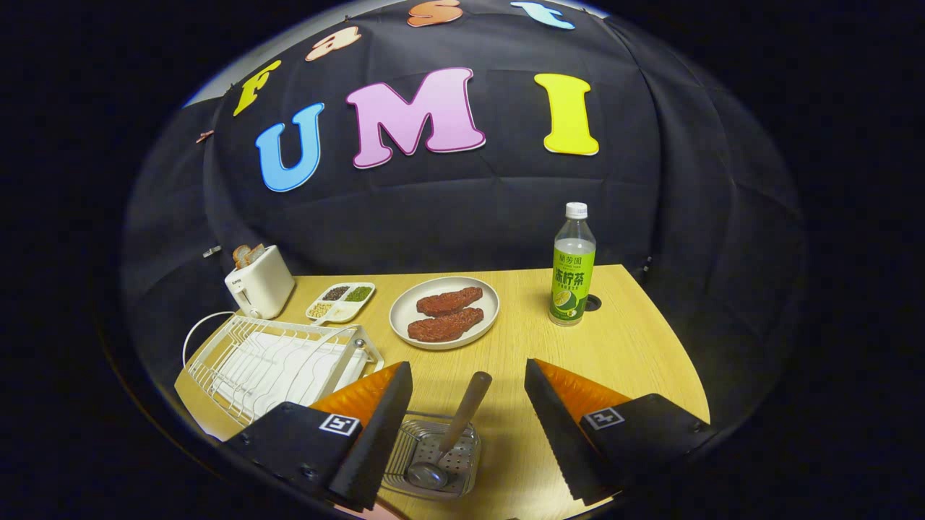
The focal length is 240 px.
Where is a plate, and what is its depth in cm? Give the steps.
Pixel: (403, 313)
Edges: (390, 321), (499, 305)
Span in the image = sqrt((499 - 390)^2 + (321 - 305)^2) = 110 px
Actual span: about 19.2 cm
Distance = focal length * actual span / span in the image = 240 * 19.2 / 110 = 41.9 cm
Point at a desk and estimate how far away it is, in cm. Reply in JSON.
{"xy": [614, 347], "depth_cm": 28.1}
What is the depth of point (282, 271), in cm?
52.6
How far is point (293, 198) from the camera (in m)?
0.553
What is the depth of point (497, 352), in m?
0.318
